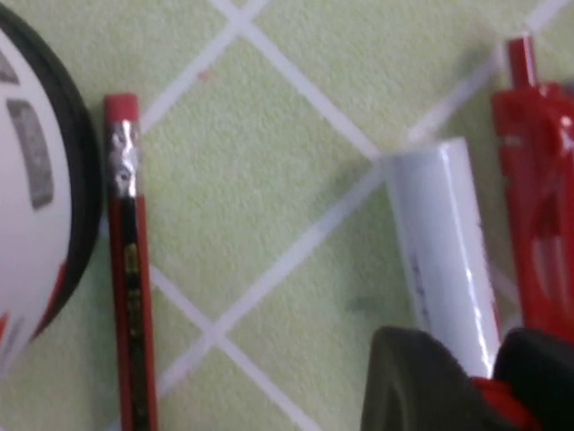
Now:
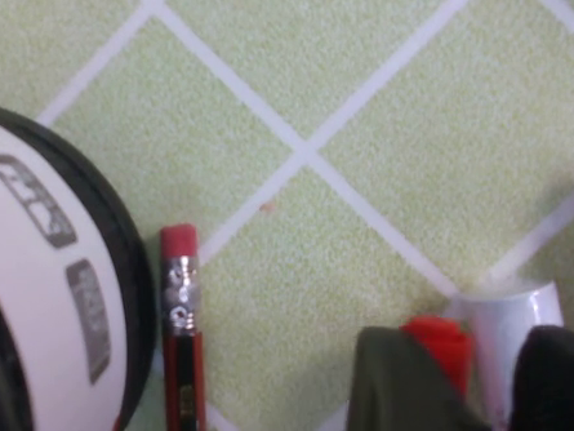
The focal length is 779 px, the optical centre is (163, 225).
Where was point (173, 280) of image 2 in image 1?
[116, 144]
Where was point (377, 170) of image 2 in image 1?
[307, 39]
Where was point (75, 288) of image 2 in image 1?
[16, 119]
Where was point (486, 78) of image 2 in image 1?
out of view
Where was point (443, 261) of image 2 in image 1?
[366, 124]
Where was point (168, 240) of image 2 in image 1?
[111, 106]
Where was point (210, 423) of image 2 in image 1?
[153, 283]
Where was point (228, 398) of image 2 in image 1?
[170, 258]
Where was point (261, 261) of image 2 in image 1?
[199, 128]
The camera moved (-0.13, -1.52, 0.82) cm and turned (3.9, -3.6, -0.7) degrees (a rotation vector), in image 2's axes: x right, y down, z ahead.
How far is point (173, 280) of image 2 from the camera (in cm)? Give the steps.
Match in image 1: (116, 144)
Lens distortion: small
Without the rotation = (116, 144) rotated by (-3.9, 3.6, 0.7) degrees = (166, 197)
Shift in y = 197 - 280 = -83 px
Pixels from centre = 197 - 225 = -28 px
Depth = (focal length * move down - pixels from centre * move ahead) / shift = (779 * (-1.52) - (-28) * 0.82) / (-83) = (-1184.08 - (-22.96)) / (-83) = -1161.12 / (-83) = 14.0 cm
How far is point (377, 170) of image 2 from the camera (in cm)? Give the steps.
Match in image 1: (307, 39)
Lens distortion: small
Without the rotation = (307, 39) rotated by (-3.9, 3.6, 0.7) degrees = (358, 94)
Shift in y = 94 - 170 = -76 px
Pixels from centre = 94 - 225 = -131 px
Depth = (focal length * move down - pixels from centre * move ahead) / shift = (779 * (-1.52) - (-131) * 0.82) / (-76) = (-1184.08 - (-107.42)) / (-76) = -1076.66 / (-76) = 14.2 cm
